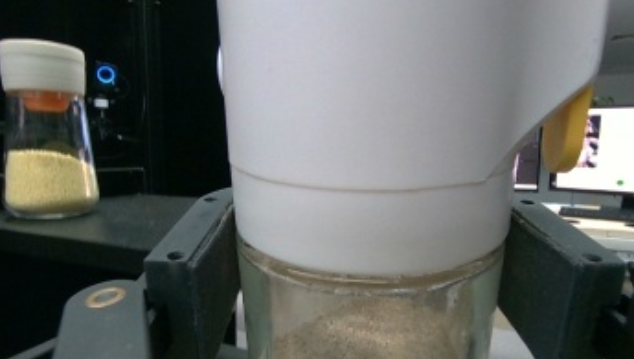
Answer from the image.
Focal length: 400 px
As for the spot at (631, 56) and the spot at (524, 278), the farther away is the spot at (631, 56).
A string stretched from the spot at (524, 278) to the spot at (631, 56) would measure 5.110 metres.
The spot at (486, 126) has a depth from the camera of 0.061 metres.
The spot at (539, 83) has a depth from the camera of 0.062 metres.
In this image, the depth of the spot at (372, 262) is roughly 0.064 metres.
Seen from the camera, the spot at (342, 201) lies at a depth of 0.062 metres.
